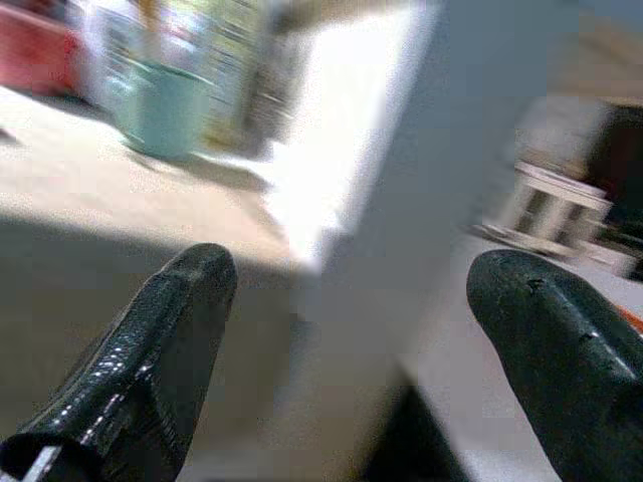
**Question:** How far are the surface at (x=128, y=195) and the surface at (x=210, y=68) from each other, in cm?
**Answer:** Estimated: 26.3 centimeters.

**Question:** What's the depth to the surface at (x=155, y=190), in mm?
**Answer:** Looks like 297 millimeters.

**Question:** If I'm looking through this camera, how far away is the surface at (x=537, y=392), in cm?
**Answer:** Looks like 7.7 centimeters.

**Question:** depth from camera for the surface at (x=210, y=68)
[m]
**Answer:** The camera is 0.473 meters from the surface at (x=210, y=68).

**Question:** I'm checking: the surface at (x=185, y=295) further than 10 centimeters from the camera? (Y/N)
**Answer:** N

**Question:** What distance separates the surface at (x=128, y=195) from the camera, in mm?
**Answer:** I'd estimate 272 millimeters.

